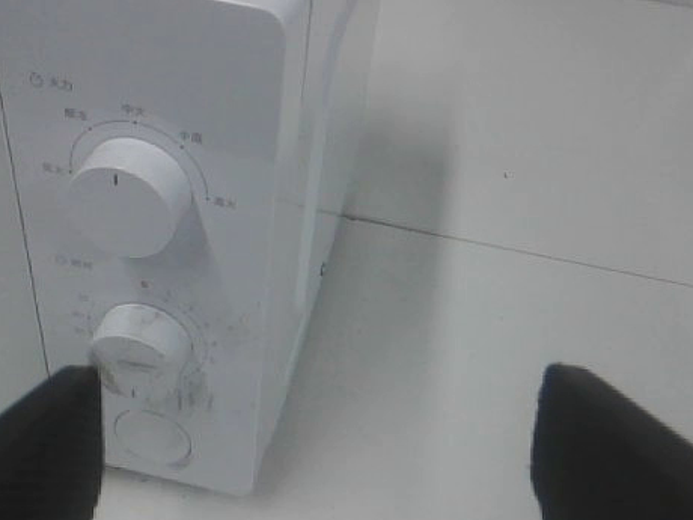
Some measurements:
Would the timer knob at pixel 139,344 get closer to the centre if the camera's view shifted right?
No.

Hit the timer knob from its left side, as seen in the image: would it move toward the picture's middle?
Yes.

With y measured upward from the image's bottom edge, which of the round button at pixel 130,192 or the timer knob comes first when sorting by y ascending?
The timer knob.

